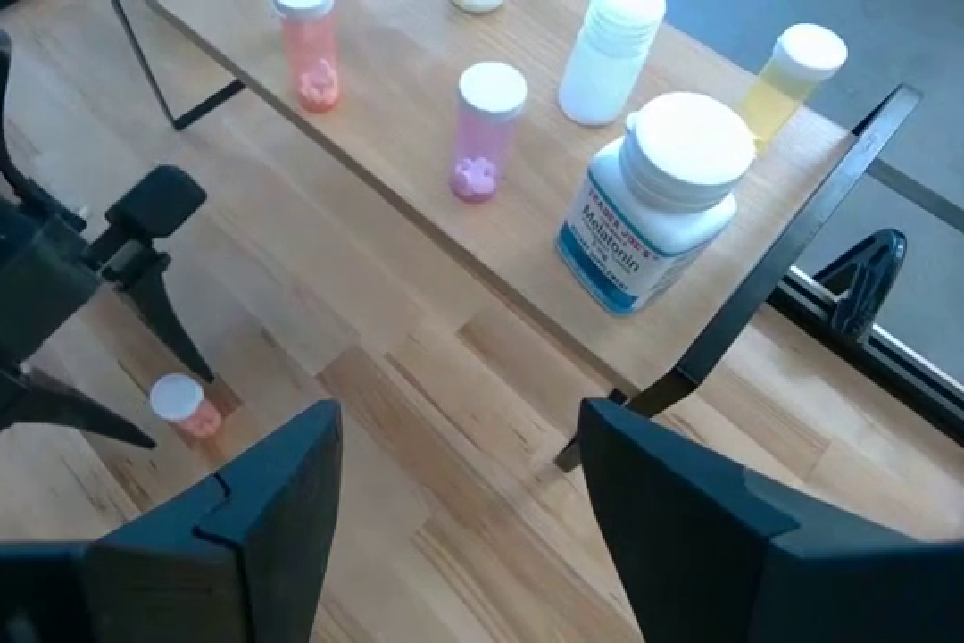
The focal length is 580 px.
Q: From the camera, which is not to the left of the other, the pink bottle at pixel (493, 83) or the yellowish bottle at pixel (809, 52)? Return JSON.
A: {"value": "the yellowish bottle"}
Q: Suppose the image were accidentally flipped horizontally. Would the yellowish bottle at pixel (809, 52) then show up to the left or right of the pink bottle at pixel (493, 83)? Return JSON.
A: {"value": "left"}
